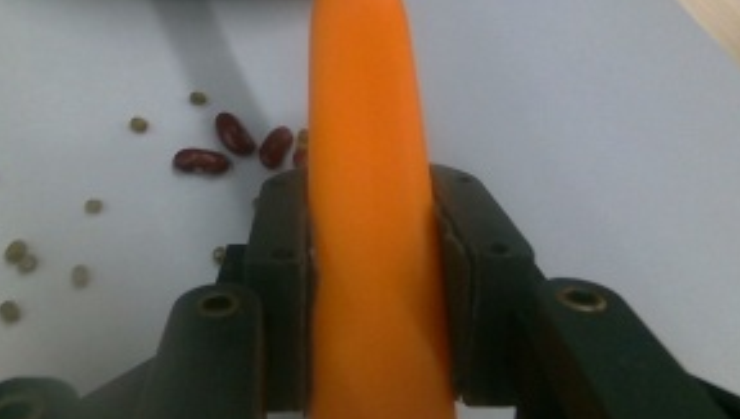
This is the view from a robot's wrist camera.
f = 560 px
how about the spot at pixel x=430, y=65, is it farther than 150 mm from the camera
yes
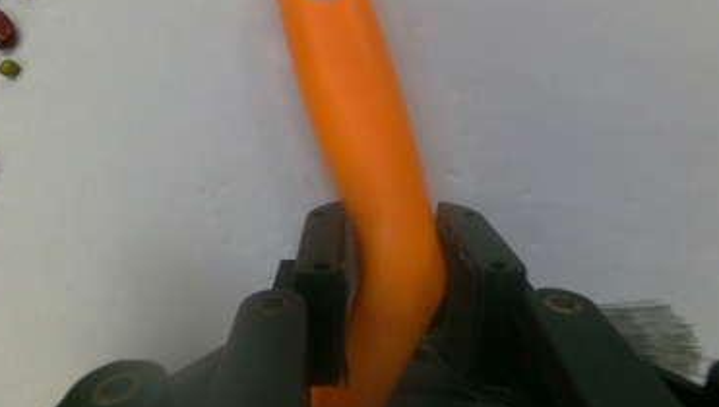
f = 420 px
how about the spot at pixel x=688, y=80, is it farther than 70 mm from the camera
yes
